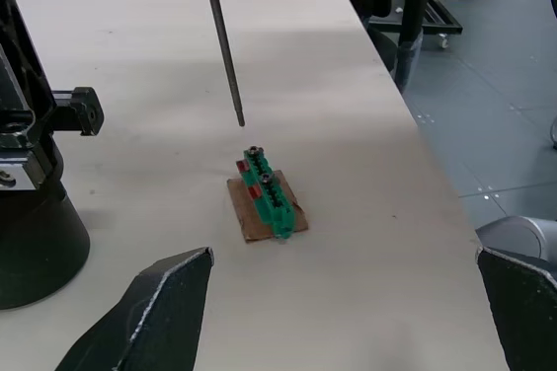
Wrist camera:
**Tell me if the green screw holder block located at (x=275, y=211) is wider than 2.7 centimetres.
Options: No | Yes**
No

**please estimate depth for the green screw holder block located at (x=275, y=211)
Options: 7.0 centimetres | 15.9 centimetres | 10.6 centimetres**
15.9 centimetres

